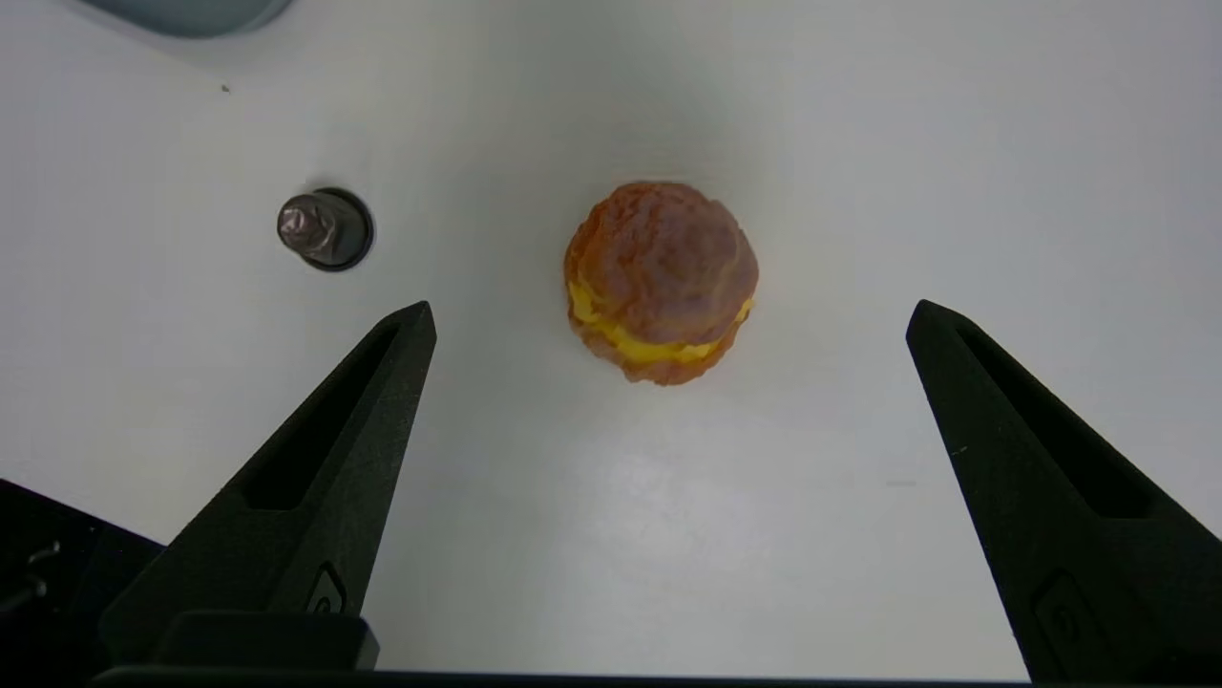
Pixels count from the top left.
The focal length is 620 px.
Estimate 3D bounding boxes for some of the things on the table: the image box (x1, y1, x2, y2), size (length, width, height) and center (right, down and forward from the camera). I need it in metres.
- brown cream puff: [563, 183, 758, 385], [0.068, 0.067, 0.061], [0.016, -0.023, 0.240] m
- dark metal bolt: [277, 188, 373, 271], [0.028, 0.027, 0.028], [-0.114, -0.046, 0.252] m

